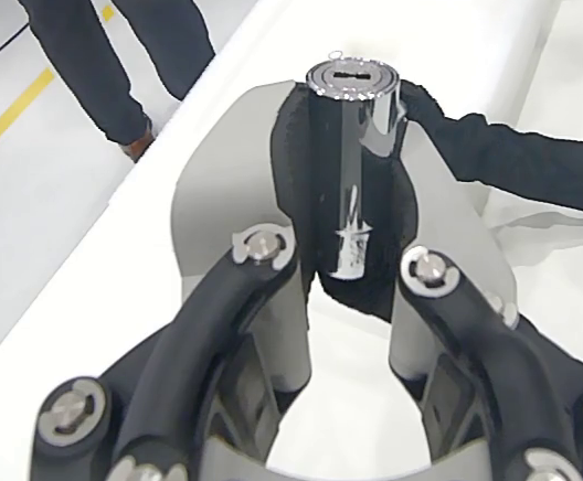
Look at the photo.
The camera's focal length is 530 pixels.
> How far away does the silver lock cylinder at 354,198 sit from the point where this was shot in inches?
4.5 inches
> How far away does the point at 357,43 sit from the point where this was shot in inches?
13.7 inches
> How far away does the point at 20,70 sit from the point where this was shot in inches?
79.9 inches
